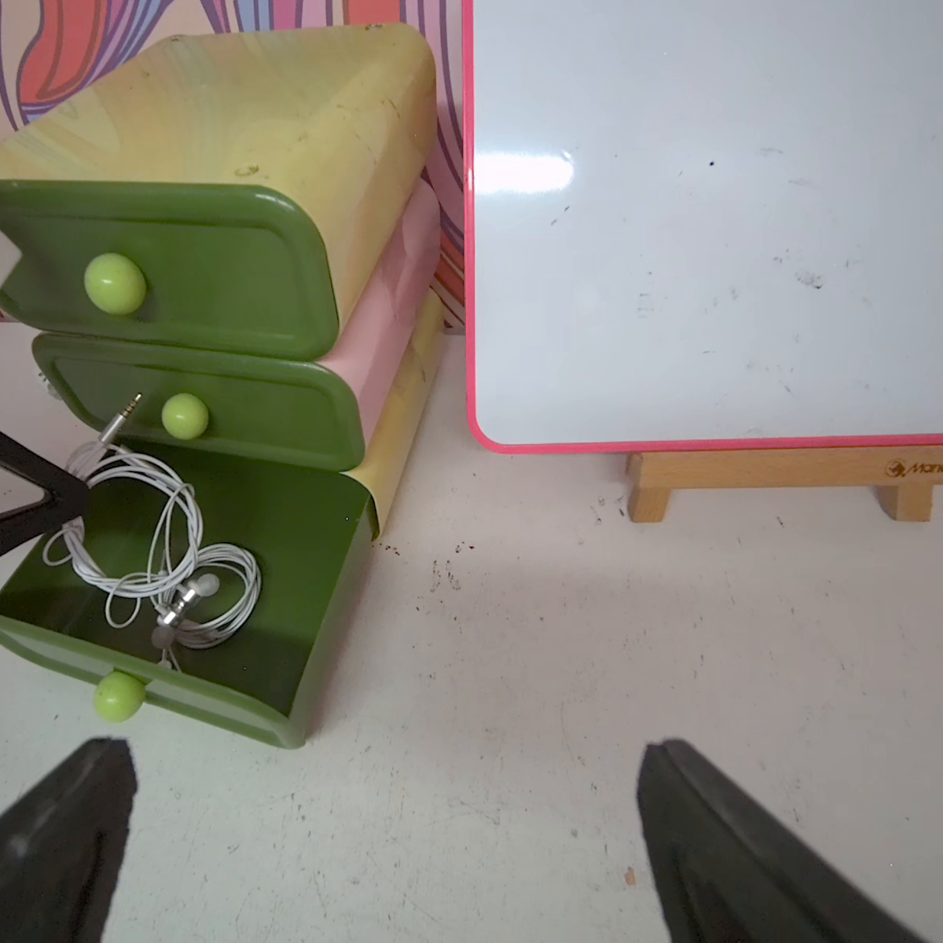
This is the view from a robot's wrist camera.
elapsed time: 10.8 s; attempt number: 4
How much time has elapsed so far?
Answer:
10.8 s
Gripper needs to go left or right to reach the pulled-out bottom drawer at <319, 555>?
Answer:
Looks like left.
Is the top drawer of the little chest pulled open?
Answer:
No, it's closed.
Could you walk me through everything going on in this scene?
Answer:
A small three-tier chest with green drawer fronts and round light green knobs stands on a scuffed pale surface, and its bottom drawer is pulled open with coiled white earphones in it. To the right, a whiteboard with a pink border rests on a wooden stand. Dark gripper parts show at the edges, and a colourful swirly pattern covers the background.
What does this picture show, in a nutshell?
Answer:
It shows white wired earphones at an open green drawer of a small chest, next to a pink-edged whiteboard on a wooden stand.
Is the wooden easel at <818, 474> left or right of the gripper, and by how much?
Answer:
9.6 in right, approximately.
